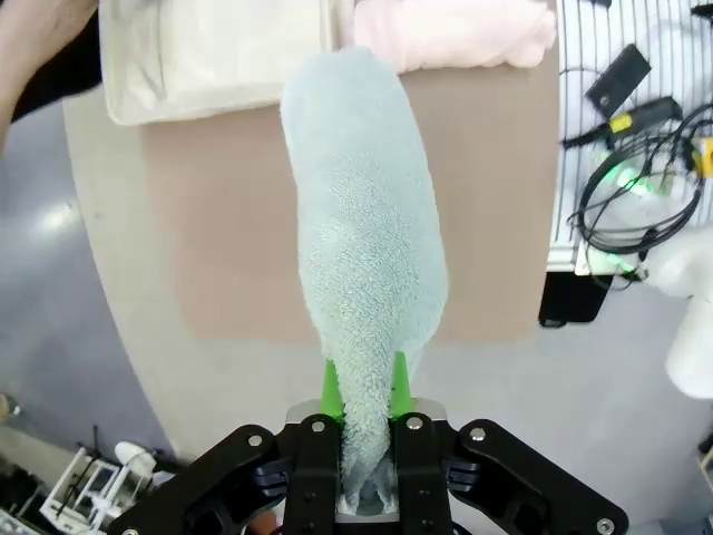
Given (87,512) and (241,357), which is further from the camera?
(87,512)

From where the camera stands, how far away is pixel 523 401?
1.825 m

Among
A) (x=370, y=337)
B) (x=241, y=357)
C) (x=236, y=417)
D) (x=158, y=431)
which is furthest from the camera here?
(x=158, y=431)

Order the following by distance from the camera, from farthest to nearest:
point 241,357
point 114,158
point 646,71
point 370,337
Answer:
point 241,357 → point 114,158 → point 646,71 → point 370,337

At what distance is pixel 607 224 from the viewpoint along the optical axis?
0.588 metres

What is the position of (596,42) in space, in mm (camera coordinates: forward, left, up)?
(518, -412, 389)

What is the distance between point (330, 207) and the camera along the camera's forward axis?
0.157 metres

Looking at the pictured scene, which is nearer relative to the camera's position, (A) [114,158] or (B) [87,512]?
(A) [114,158]

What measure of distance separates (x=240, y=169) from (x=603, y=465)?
106.78 inches

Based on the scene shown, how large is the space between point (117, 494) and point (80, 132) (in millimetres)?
2238

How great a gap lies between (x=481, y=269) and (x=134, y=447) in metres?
2.755

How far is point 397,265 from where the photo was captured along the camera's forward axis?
0.505ft

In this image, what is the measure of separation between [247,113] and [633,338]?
1.929m

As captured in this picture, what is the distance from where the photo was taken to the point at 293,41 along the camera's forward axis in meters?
0.450

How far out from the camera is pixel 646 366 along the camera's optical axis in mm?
1669

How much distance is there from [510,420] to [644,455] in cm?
122.3

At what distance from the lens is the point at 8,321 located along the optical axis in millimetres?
2034

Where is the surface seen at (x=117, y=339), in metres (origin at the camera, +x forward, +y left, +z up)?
(1.916, 1.290, -0.368)

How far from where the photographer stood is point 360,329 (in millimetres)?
138

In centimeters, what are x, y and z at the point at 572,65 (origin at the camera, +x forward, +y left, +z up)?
(54.4, -36.5, 34.6)

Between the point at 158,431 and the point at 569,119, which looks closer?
the point at 569,119

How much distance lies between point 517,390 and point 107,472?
299.5 centimetres

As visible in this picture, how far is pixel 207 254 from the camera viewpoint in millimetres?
604
